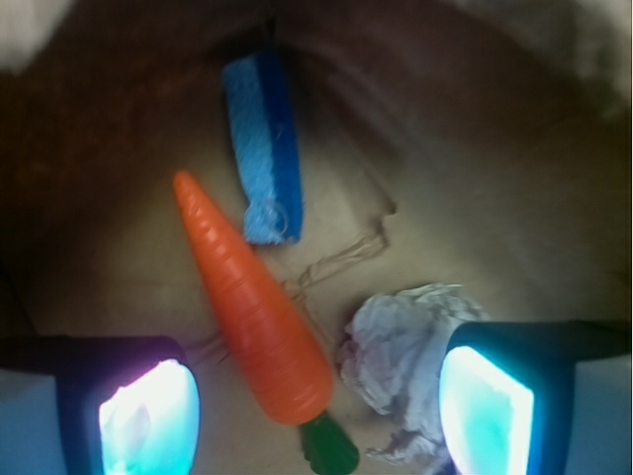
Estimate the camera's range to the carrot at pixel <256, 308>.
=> 0.106 metres
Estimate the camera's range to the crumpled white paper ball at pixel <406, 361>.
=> 0.105 metres
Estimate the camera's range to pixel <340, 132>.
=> 0.133 metres
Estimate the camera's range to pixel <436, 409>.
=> 0.104 metres
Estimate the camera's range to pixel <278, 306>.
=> 0.108 metres
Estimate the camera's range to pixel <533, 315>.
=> 0.135 metres
